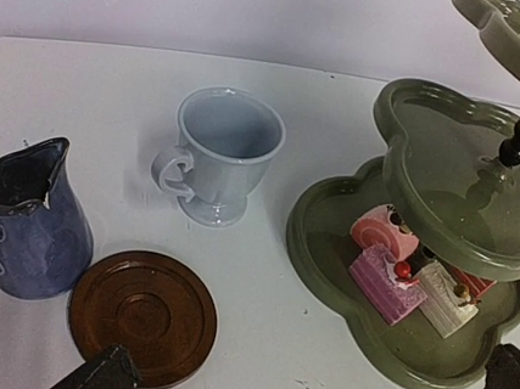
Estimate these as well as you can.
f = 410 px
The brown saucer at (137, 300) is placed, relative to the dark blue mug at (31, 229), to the right in this shot.
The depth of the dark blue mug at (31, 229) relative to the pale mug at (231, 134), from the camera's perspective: closer.
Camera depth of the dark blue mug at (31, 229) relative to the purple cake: closer.
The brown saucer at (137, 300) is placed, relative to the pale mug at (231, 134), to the left in this shot.
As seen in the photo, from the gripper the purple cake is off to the right.
